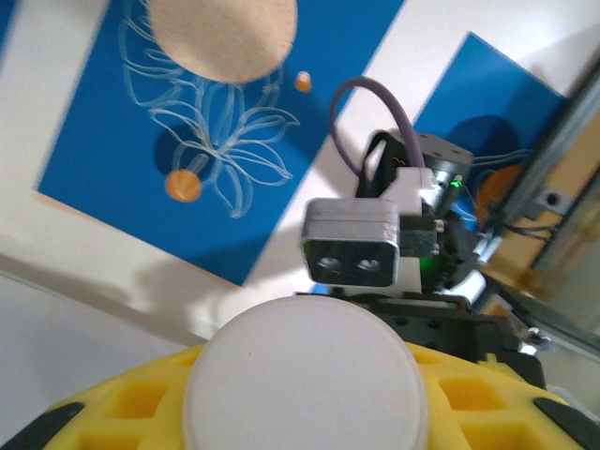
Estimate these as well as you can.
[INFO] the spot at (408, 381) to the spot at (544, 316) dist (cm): 70
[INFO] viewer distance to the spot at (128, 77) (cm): 61
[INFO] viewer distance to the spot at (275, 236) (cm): 71
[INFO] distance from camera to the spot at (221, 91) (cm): 63
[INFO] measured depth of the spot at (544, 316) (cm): 63
